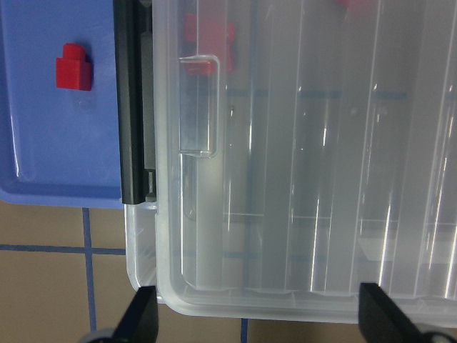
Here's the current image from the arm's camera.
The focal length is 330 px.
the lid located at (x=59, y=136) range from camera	46.3 centimeters
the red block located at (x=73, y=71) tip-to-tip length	5.7 centimeters
